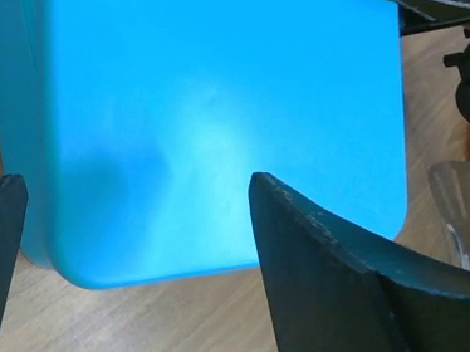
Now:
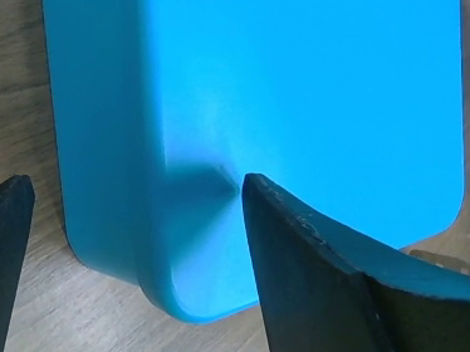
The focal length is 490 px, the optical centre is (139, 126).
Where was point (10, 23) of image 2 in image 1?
out of view
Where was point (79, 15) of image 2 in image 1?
[7, 49]
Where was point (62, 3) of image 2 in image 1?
out of view
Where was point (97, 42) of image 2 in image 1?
[20, 68]
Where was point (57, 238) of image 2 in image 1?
hidden
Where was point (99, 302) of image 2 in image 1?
[50, 292]
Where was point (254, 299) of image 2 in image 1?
[164, 268]
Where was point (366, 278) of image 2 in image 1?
on the gripper
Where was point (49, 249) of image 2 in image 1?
hidden
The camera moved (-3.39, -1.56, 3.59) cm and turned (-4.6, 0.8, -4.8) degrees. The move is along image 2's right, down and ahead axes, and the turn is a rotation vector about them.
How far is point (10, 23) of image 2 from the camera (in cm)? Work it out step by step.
Match in image 1: out of view, so can't triangulate
Estimated depth ≈ 17.9 cm
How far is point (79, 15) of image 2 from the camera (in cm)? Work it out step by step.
Match in image 1: (7, 49)
Lens distortion: small
Without the rotation = (7, 49) rotated by (4.6, -0.8, 4.8) degrees = (6, -4)
Parallax in x = 6 - 79 = -73 px
Pixels from centre = 6 - 139 = -133 px
Depth = (focal length * move right - pixels from centre * move ahead) / parallax = (490 * (-3.39) - (-133) * 3.59) / (-73) = (-1661.1 - (-477.47)) / (-73) = -1183.63 / (-73) = 16.2 cm
